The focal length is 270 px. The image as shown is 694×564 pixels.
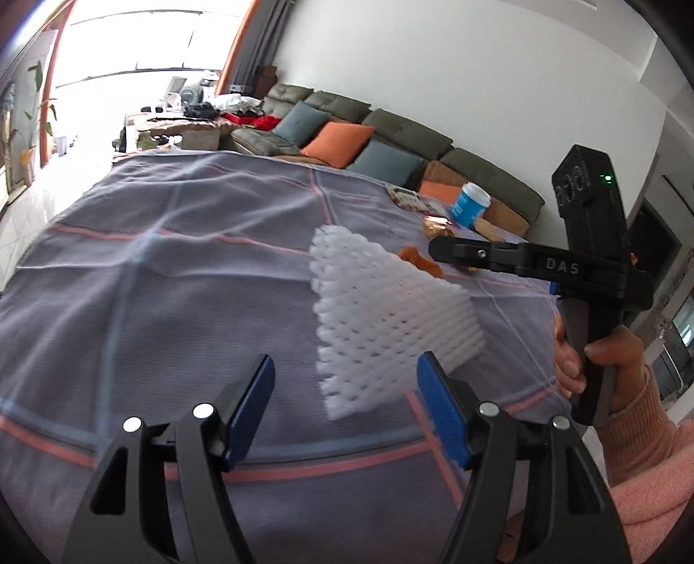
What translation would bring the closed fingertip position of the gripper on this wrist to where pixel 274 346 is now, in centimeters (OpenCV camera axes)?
(-4.0, -0.4, 0.6)

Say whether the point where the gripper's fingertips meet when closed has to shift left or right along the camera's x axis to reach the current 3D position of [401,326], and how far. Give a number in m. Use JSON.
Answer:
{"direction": "right", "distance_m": 0.028}

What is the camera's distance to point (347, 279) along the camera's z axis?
142 mm

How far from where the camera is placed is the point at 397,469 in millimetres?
107

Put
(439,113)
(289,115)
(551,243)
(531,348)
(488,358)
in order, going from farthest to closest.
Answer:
(289,115)
(439,113)
(551,243)
(531,348)
(488,358)

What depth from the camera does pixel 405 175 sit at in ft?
4.876

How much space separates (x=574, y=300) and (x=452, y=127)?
6.089 ft

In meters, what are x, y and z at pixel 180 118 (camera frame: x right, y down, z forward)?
(-1.527, -1.541, 1.688)

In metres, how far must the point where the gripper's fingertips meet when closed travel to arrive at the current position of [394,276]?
0.055

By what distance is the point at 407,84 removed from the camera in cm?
161.5

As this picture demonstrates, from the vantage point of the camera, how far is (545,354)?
23.8cm

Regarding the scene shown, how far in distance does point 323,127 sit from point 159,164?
1927mm

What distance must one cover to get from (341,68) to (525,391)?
2841 mm

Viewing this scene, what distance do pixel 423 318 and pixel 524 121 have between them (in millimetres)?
1844

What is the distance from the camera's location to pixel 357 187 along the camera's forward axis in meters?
0.376

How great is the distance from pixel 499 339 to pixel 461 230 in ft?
0.875

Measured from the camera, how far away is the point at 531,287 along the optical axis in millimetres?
372

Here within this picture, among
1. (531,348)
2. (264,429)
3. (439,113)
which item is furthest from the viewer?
(439,113)

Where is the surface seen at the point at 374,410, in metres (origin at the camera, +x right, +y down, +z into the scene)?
(0.013, 0.064, 0.129)

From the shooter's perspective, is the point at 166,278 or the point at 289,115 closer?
the point at 166,278

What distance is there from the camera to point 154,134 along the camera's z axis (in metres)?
1.297

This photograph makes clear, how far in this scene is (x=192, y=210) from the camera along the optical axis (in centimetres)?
19.3

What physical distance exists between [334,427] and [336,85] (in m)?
2.778

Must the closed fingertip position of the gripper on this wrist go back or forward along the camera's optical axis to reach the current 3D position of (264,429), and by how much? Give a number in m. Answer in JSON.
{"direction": "back", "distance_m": 0.029}

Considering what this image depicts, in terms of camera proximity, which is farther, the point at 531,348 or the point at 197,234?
the point at 531,348

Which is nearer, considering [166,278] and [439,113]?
[166,278]

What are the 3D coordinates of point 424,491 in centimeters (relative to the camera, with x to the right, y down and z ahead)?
(3.7, 10.1, 10.0)
